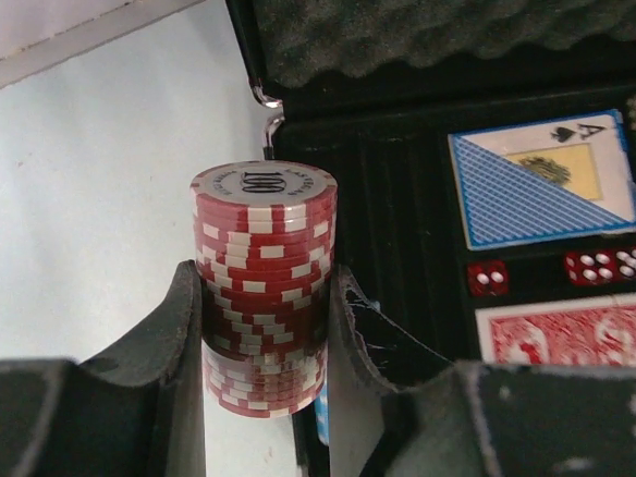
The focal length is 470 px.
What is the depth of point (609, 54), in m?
0.242
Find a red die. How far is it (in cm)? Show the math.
Location: (487, 276)
Edge pixels: (467, 279), (507, 276)
Apparent span = √((507 - 467)² + (279 - 276)²) = 40 px
Actual span ≈ 2.1 cm
Distance = focal length · actual span / apparent span = 470 · 2.1 / 40 = 24.7 cm
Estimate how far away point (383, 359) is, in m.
0.074
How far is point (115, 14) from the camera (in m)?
0.308
